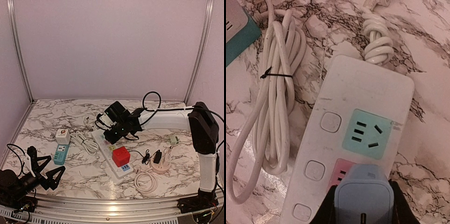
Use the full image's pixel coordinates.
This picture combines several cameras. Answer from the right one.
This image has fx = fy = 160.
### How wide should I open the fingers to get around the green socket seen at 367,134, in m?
About 0.034 m.

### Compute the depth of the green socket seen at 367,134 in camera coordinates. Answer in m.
About 0.127 m.

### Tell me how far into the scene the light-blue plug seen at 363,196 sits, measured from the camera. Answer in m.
About 0.067 m.

